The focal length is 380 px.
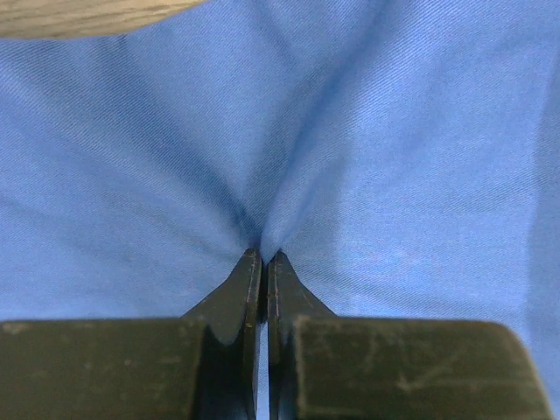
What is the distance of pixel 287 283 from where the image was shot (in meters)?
0.106

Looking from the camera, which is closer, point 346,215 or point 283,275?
point 283,275

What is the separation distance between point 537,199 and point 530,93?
0.037 m

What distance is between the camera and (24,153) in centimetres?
13.5

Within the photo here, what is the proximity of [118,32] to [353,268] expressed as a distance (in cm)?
11.7

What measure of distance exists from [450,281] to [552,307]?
0.137 feet

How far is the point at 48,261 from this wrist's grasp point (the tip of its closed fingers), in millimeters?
89

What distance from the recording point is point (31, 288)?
0.157 metres

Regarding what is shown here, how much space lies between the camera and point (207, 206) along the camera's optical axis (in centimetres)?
13.9

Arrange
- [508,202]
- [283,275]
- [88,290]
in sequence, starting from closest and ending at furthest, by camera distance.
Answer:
[283,275]
[508,202]
[88,290]

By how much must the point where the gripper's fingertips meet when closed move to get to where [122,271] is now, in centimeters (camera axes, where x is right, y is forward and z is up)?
(-5.7, 0.4, -0.7)

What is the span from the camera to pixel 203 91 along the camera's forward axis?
0.126 m

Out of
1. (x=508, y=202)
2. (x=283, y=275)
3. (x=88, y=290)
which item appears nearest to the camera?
(x=283, y=275)

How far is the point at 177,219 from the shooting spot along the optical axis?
5.54 inches

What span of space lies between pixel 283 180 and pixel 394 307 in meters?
0.068

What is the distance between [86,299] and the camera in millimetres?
158

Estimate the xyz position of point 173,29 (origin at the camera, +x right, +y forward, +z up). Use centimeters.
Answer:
(-3.4, 12.1, 5.8)

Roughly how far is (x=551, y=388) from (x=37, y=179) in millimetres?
220

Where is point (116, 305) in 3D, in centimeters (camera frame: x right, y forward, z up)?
(-7.0, 15.9, -4.1)

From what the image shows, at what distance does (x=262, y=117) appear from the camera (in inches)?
5.05

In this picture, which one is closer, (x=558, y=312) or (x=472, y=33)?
(x=472, y=33)

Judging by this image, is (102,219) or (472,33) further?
(102,219)

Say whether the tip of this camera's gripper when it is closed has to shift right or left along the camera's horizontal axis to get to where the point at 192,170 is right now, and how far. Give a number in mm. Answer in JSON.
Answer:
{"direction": "left", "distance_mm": 24}

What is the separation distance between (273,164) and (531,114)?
8.7 cm

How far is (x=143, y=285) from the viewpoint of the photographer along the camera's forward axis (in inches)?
6.09

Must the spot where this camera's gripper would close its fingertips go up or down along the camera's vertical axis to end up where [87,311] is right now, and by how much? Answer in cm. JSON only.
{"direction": "down", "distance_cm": 2.5}

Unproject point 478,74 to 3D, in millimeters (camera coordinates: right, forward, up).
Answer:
(63, 121, 43)
